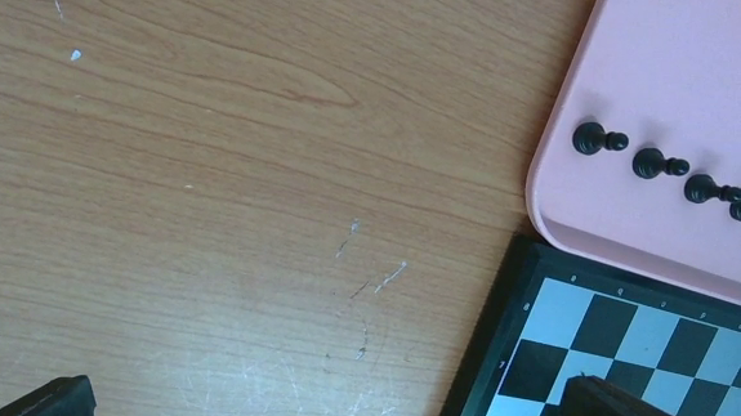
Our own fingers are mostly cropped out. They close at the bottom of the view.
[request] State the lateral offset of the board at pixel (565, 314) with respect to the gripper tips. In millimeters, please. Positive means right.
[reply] 119
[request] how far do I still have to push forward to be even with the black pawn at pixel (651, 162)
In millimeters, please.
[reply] 167
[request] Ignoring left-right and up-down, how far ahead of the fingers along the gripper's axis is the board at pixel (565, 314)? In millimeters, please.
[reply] 137
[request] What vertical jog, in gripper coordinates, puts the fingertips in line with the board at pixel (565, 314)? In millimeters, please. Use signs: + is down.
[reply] 74
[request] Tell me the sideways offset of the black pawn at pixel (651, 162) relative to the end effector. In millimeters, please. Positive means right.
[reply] 161
